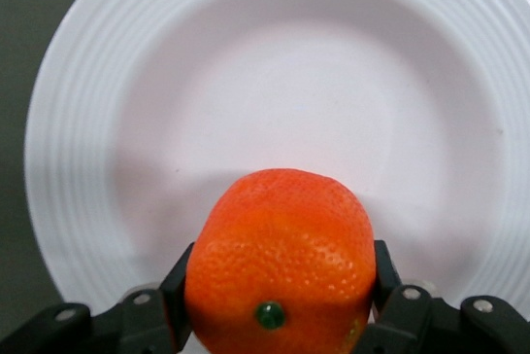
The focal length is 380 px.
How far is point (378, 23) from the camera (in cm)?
16.1
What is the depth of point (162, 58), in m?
0.15
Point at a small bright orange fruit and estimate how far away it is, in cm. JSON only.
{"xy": [281, 277], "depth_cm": 10.6}
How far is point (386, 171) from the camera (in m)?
0.18
